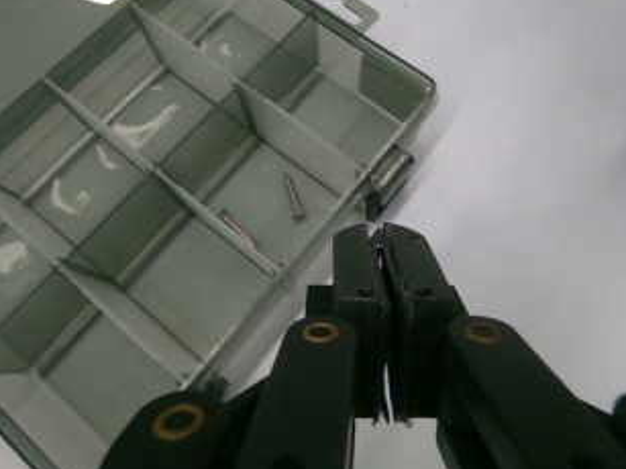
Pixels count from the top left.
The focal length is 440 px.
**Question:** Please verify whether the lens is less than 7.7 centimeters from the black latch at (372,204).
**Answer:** nope

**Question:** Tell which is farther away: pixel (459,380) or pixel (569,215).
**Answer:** pixel (569,215)

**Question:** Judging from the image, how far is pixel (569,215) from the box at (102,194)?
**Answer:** 21.6 centimeters

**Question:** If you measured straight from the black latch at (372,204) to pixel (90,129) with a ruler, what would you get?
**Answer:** 14.0 centimeters

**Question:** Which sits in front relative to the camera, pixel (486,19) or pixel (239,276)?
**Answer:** pixel (239,276)

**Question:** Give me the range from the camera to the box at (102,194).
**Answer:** 21.0 centimeters

